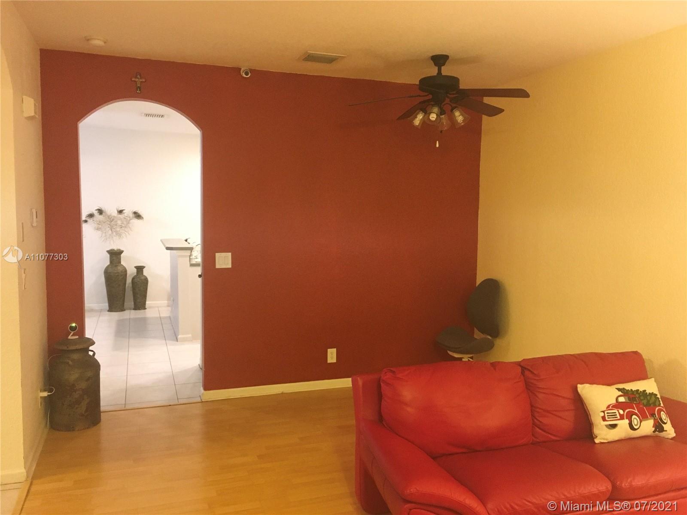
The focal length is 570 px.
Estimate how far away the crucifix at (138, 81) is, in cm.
439.3
